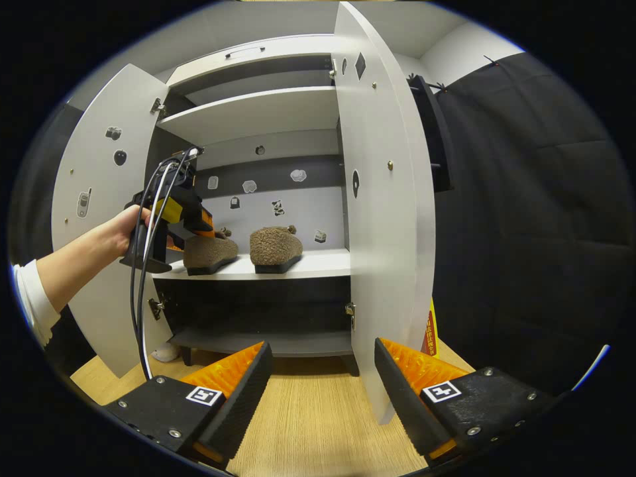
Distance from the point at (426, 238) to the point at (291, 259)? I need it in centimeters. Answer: 33.4 centimeters.
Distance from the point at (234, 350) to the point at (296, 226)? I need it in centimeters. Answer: 46.4 centimeters.
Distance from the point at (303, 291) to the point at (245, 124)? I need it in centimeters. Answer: 64.2 centimeters.
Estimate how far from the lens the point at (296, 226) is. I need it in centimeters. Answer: 69.3 centimeters.
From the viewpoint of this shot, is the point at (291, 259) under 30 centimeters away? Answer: No.
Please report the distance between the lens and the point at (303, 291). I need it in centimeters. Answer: 65.8 centimeters.
